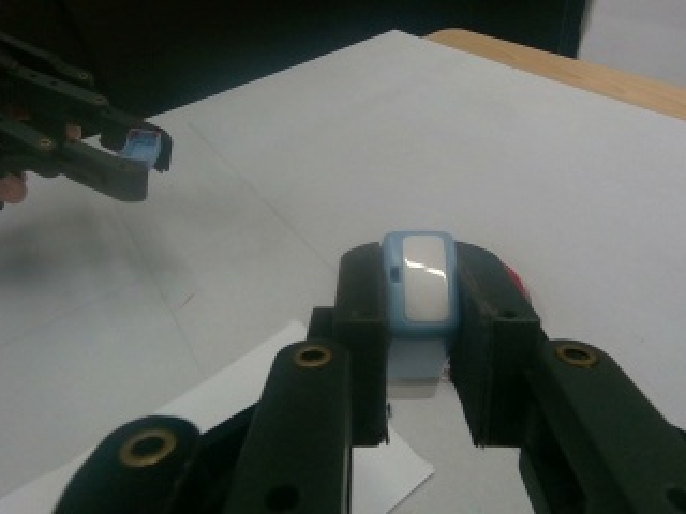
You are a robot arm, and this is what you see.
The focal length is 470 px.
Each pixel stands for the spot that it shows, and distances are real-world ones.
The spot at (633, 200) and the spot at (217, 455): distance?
12.1 inches
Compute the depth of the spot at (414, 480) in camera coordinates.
7.3 inches
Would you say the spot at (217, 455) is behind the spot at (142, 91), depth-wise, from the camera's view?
no
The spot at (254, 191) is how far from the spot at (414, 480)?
9.7 inches
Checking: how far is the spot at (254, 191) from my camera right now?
14.3 inches
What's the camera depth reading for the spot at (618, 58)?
57.5 inches
